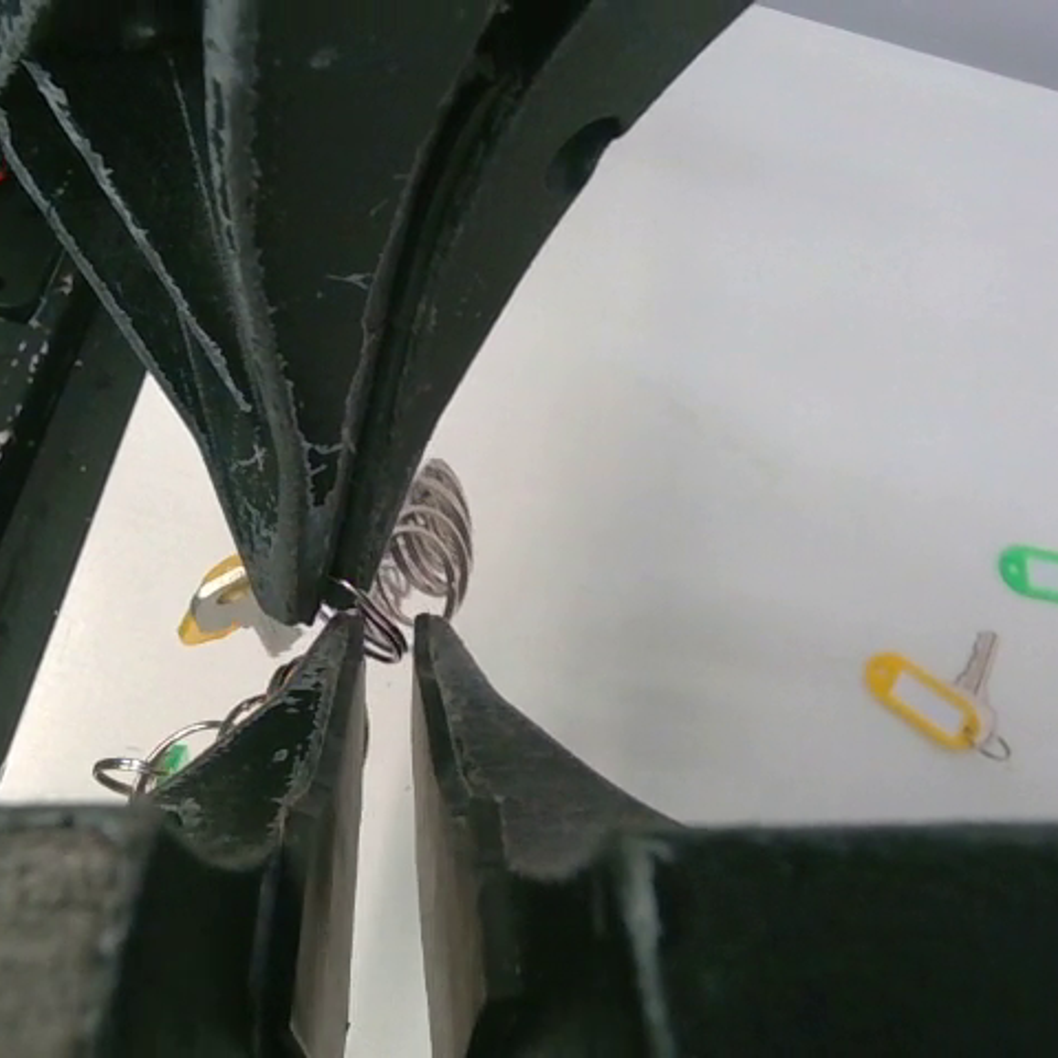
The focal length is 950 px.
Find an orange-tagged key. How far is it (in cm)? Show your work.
Position in the image: (887, 666)
Endpoints: (870, 664), (980, 737)
Apparent size = sqrt((980 - 870)^2 + (737 - 664)^2) = 132 px
Real size: about 5.0 cm
Distance from the camera = focal length * real size / apparent size = 950 * 5.0 / 132 = 36.0 cm
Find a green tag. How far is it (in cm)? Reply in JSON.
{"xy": [1017, 560], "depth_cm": 41.6}
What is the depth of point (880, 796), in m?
0.359
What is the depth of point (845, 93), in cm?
53.1
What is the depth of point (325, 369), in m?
0.097
